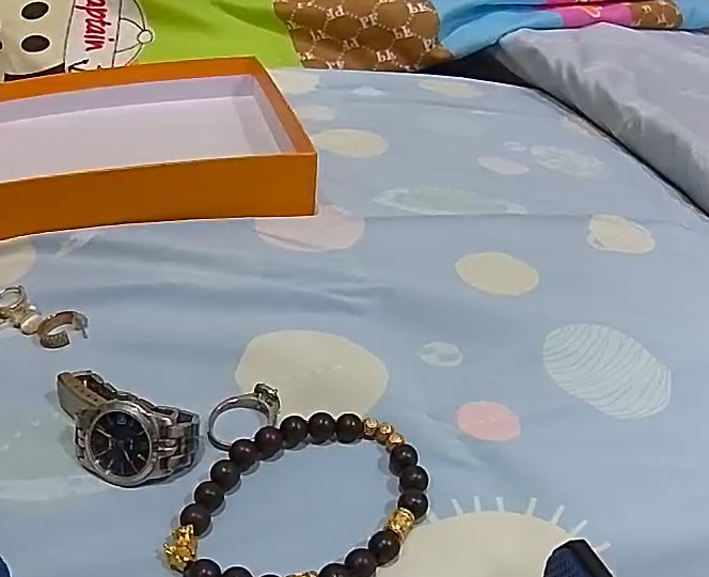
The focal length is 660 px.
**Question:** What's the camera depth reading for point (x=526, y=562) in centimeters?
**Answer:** 15.7

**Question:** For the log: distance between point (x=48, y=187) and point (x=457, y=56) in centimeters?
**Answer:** 43.5

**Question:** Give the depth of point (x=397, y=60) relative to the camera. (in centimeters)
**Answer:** 60.0

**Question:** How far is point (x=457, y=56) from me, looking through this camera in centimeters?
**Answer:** 59.3

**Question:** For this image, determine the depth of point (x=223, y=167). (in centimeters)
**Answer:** 28.4

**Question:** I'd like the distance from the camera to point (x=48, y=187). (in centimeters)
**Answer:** 26.7

